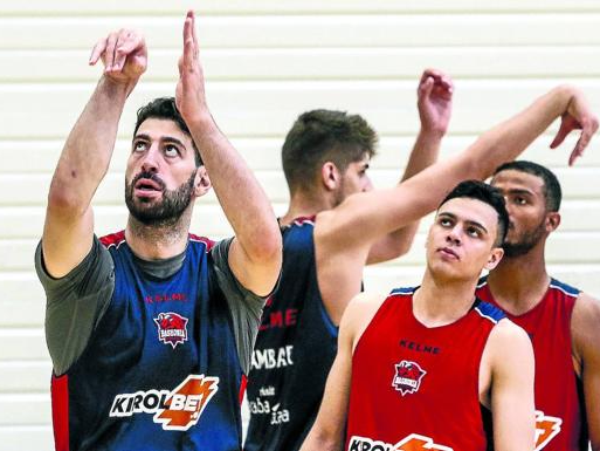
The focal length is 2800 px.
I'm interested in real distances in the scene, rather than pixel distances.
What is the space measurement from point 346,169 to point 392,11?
2.19 meters

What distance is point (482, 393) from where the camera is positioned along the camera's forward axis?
9.98m

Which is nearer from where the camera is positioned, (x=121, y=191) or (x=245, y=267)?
(x=245, y=267)

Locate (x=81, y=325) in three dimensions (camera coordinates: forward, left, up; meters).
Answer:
(9.23, 0.72, -0.33)

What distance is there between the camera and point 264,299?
9.66 metres

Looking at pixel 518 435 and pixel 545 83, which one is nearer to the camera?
pixel 518 435

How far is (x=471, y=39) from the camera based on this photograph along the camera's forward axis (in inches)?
586

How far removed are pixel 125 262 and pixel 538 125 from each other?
262 cm

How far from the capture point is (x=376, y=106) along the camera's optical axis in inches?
580

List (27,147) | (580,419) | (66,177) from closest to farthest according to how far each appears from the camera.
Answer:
(66,177) → (580,419) → (27,147)

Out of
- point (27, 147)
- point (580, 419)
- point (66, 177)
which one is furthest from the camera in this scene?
point (27, 147)

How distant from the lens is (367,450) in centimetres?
1004

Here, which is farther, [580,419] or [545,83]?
[545,83]

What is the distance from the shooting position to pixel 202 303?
9577 millimetres

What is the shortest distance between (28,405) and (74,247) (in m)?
5.57

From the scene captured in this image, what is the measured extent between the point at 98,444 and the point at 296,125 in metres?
4.19

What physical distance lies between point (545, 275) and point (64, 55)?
357 centimetres

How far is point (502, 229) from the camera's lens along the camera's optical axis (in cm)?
1088

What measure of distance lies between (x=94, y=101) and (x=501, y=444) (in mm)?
1922

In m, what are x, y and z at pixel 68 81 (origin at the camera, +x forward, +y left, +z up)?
(14.56, 1.20, 0.75)

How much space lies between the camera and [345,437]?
10391 mm

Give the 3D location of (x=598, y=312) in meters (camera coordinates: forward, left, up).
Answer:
(11.55, -1.23, -0.36)

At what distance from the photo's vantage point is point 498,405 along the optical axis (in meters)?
9.80
